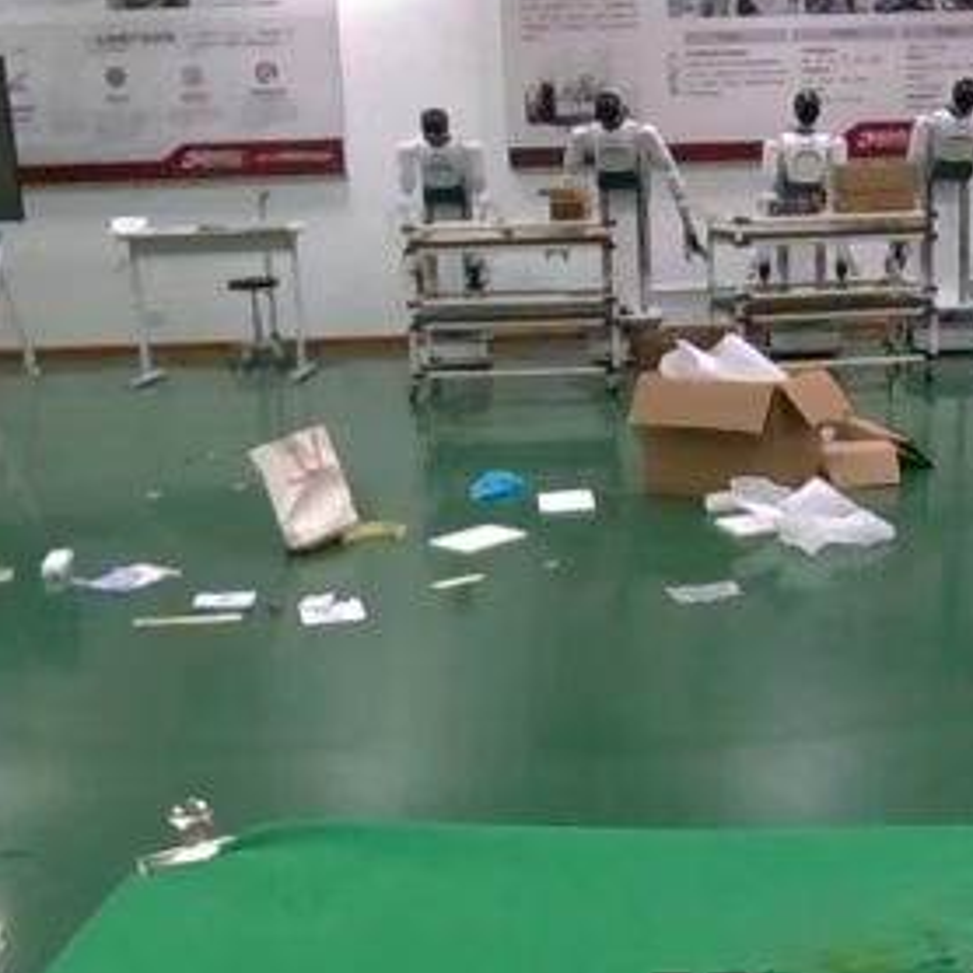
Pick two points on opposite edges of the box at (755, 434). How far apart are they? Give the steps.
True size ≈ 56.1 cm
Edge pixels: (642, 434), (820, 434)
Size in pixels = 820 - 642 = 178 px
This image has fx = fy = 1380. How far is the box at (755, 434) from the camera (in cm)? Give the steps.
Distance from the camera = focal length · true size / size in pixels = 1380 · 56.1 / 178 = 434.9 cm
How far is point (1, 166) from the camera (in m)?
5.76
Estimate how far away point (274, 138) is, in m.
5.96
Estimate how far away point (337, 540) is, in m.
3.94
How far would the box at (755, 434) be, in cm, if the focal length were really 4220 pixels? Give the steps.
Distance from the camera = focal length · true size / size in pixels = 4220 · 56.1 / 178 = 1330.0 cm
